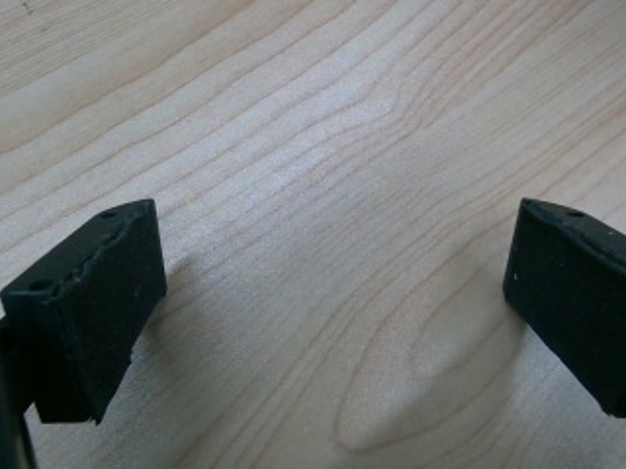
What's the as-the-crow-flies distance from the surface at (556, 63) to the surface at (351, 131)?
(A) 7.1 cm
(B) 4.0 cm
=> (A) 7.1 cm
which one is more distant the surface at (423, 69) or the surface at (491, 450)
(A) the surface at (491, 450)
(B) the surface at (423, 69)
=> (B) the surface at (423, 69)
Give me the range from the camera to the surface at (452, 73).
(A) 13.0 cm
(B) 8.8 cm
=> (A) 13.0 cm
